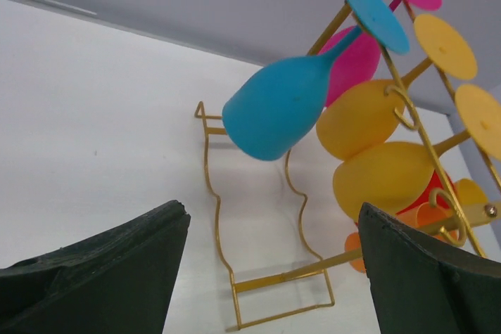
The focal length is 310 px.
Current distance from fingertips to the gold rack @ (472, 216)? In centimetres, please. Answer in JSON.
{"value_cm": 14.9}
